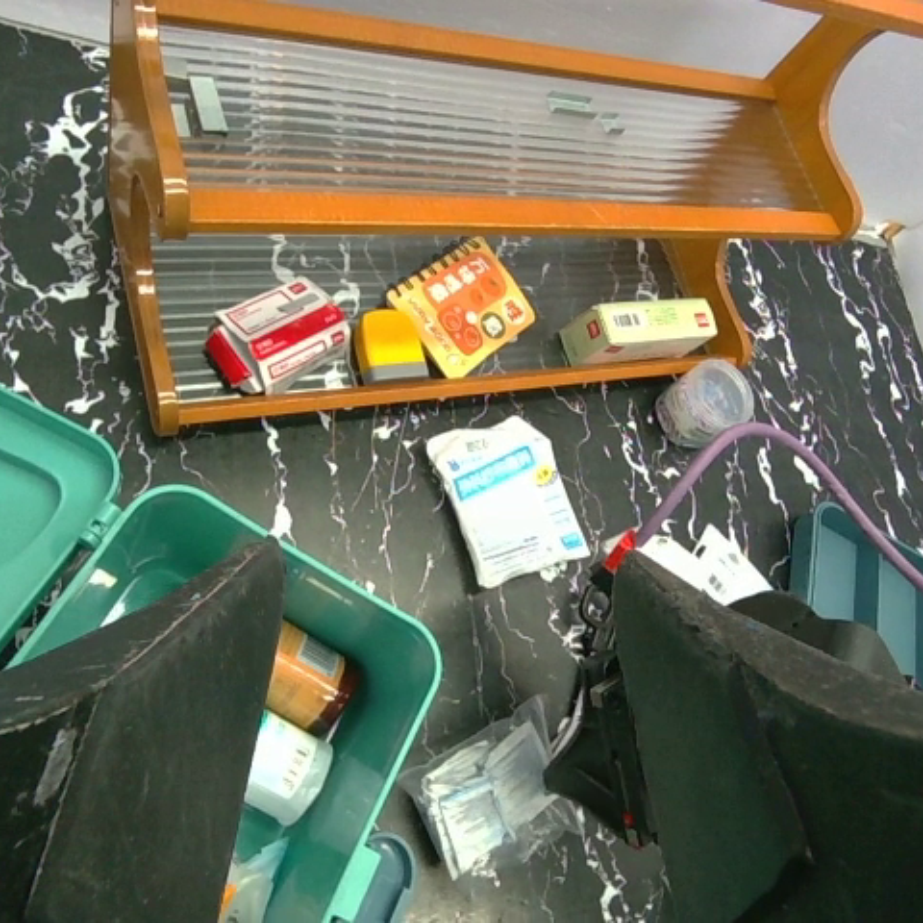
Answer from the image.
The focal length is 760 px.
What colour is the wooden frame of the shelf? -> The shelf's wooden frame is orange-brown.
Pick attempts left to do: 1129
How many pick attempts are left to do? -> There are 1129 pick attempts left to do.
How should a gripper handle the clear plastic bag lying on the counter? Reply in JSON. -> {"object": "clear plastic bag", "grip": "pinch a loose fold of the plastic", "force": "gentle", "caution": "lift slowly so the bag does not tear or slip"}
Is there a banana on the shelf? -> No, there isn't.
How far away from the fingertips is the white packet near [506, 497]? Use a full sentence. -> Measured from the fingertips, the white packet near [506, 497] is 0.374m away.
